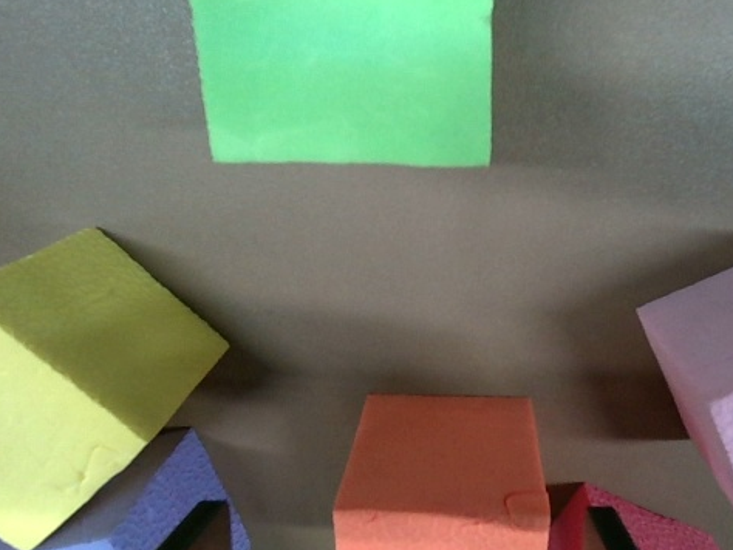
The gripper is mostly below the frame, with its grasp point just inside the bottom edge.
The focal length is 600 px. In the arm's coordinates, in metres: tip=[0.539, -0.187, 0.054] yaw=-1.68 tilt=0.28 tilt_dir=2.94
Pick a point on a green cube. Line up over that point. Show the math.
Green cube: pixel (348, 40)
Spot straight below the gripper: (408, 535)
Offset right in the image ≈ -0.006 m
Offset up in the image ≈ 0.125 m
Image right, in the arm's axes = (cos(yaw), sin(yaw)) = (cos(-1.68), sin(-1.68)) = (-0.109, -0.994)
Image up, in the arm's axes = (-sin(yaw), cos(yaw)) = (0.994, -0.109)
Move = offset right × image right + offset up × image up = -0.006 × (-0.109, -0.994) + 0.125 × (0.994, -0.109) = (0.125, -0.008) m
Goal = tip + move = (0.539, -0.187) + (0.125, -0.008) = (0.664, -0.195) m
Length of the move = √(0.125² + (-0.008)²) = 0.125 m
Lined up before the move (within 0.02 m)? 0.125 ≥ 0.02, so no
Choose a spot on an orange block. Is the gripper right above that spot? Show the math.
Orange block: pixel (441, 526)
Spot straight below the gripper: (408, 535)
Offset right in the image ≈ 0.010 m
Offset up in the image ≈ 0.004 m
Image right, in the arm's axes = (cos(yaw), sin(yaw)) = (cos(-1.68), sin(-1.68)) = (-0.109, -0.994)
Image up, in the arm's axes = (-sin(yaw), cos(yaw)) = (0.994, -0.109)
Move = offset right × image right + offset up × image up = 0.010 × (-0.109, -0.994) + 0.004 × (0.994, -0.109) = (0.003, -0.010) m
Goal = tip + move = (0.539, -0.187) + (0.003, -0.010) = (0.542, -0.197) m
Length of the move = √(0.003² + (-0.010)²) = 0.010 m
Lined up (within 0.02 m)? 0.010 < 0.02, so yes
